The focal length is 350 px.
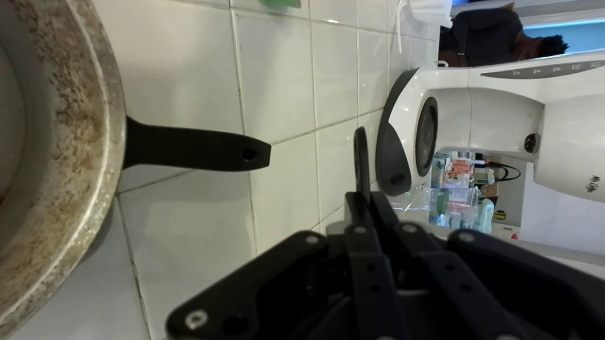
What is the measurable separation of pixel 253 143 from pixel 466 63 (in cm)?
279.8

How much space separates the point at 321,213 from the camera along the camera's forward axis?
0.415m

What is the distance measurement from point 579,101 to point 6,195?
1.953 ft

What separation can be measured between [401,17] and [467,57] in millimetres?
2372

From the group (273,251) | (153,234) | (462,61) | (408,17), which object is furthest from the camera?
(462,61)

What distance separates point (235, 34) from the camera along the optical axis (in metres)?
0.268

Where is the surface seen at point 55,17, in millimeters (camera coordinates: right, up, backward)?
(-87, 54, -121)

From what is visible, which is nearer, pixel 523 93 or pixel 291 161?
pixel 291 161

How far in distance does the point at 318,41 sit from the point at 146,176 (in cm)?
23.5

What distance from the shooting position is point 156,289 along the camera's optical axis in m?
0.235

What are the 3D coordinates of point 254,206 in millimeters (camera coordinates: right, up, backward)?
(-45, -30, -311)

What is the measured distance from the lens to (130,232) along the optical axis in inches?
8.46

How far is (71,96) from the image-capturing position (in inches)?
5.37

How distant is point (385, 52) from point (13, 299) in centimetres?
52.3

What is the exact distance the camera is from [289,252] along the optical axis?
0.113 metres

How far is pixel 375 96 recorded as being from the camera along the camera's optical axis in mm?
517

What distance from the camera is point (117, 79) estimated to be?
0.440 ft

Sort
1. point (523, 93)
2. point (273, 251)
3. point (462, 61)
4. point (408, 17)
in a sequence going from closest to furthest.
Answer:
point (273, 251)
point (523, 93)
point (408, 17)
point (462, 61)

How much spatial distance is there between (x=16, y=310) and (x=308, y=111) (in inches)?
11.57

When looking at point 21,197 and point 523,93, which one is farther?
point 523,93

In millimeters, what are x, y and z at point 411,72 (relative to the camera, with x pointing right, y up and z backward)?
(185, 173, -602)

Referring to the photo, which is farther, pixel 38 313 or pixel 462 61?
pixel 462 61

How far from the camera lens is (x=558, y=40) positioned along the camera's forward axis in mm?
2395
